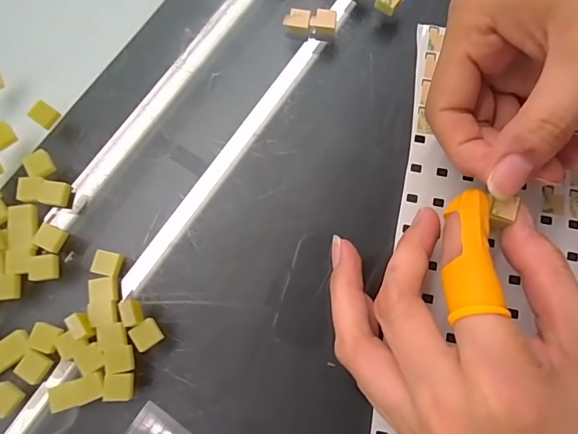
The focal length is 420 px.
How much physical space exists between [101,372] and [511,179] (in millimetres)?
177

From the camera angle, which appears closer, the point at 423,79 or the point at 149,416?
the point at 423,79

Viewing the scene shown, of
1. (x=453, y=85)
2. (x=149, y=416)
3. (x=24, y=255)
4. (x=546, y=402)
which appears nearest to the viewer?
(x=546, y=402)

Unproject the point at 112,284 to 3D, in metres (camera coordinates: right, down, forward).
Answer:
(-0.076, 0.029, 0.184)

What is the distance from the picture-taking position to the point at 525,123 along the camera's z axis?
143 millimetres

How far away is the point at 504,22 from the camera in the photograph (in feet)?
0.490

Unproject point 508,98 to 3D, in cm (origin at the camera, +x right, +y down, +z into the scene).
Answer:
(9.4, -5.1, 18.1)

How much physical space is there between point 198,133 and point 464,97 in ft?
2.853

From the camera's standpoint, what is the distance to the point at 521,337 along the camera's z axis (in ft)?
0.418

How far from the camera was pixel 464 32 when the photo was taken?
155 mm

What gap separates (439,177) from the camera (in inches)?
7.62

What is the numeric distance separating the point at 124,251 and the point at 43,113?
0.871m

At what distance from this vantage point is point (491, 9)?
0.149 metres

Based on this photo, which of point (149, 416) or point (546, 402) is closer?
point (546, 402)

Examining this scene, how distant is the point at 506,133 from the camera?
0.486 feet

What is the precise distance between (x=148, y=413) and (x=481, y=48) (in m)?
2.400

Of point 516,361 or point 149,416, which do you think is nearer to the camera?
point 516,361

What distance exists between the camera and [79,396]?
171 mm

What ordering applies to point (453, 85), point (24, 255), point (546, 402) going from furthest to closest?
point (24, 255) > point (453, 85) > point (546, 402)

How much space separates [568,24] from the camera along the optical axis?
13.8 cm

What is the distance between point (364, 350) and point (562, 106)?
0.347ft

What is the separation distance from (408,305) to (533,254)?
0.168 ft

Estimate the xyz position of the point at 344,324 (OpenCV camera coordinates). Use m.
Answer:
(0.021, 0.040, 0.157)
